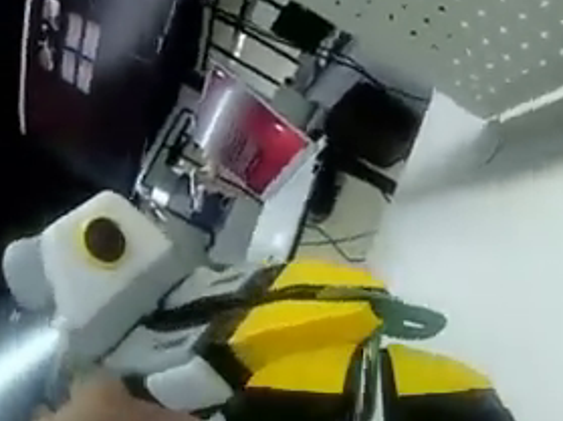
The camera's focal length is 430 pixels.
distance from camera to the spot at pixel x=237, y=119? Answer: approximately 82.0 centimeters
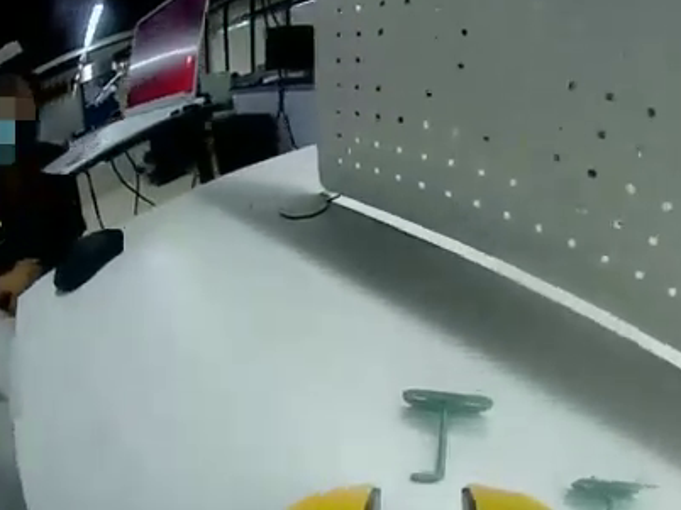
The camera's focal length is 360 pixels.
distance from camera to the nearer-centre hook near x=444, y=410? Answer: approximately 15.9 centimeters
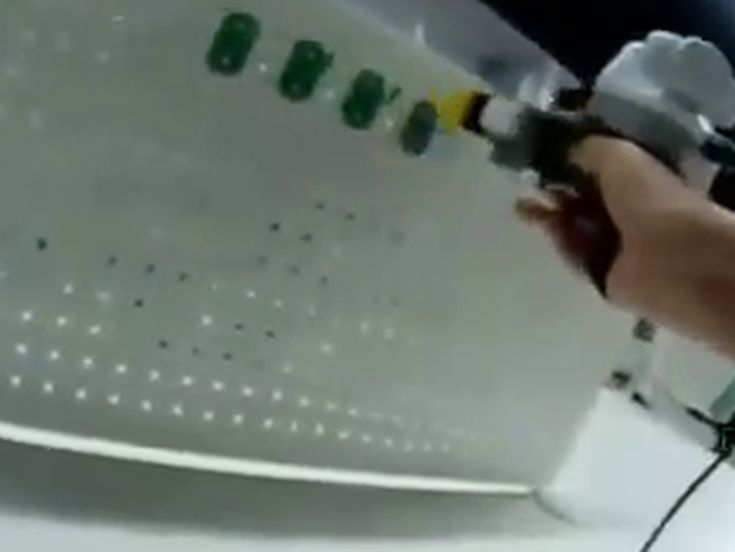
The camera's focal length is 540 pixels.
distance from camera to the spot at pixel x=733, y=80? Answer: approximately 23.0 centimeters
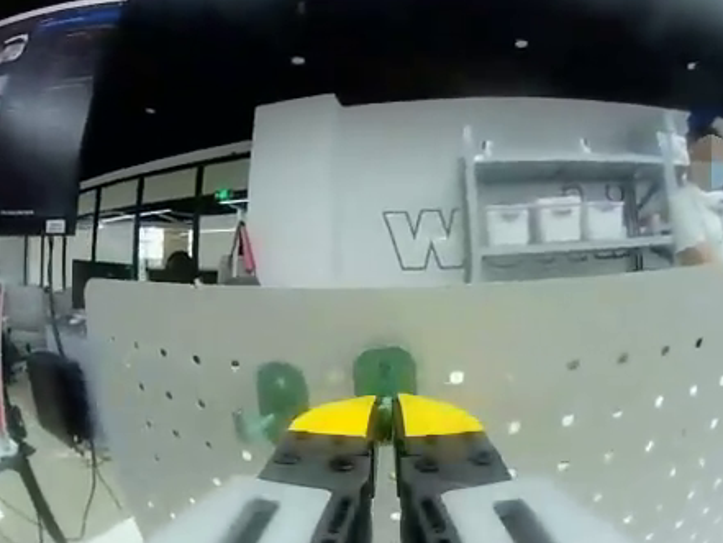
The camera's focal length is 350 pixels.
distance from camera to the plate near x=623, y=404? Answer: approximately 11.7 centimeters
